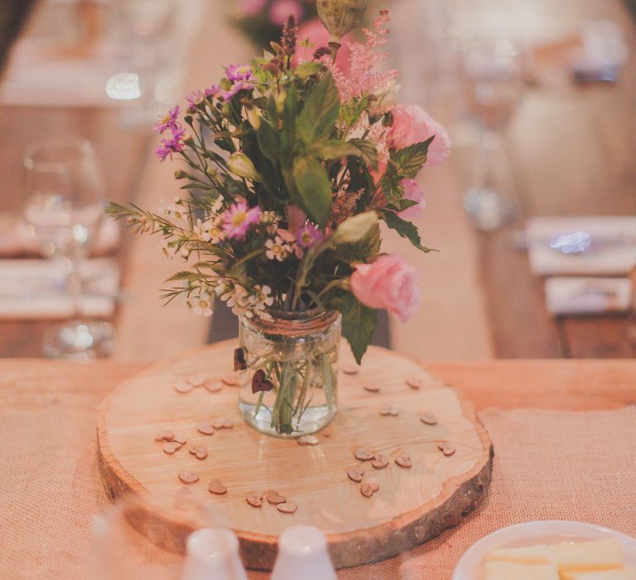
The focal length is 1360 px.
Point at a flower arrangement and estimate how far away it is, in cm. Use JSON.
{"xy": [296, 187], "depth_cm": 94.2}
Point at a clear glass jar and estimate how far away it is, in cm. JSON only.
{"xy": [290, 372], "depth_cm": 104.1}
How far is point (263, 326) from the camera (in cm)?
101.7
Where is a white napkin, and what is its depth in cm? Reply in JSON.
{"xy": [588, 295], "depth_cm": 142.1}
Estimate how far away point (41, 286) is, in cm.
145.4
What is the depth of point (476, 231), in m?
1.610
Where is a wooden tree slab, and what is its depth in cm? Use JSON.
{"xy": [296, 464], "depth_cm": 105.2}
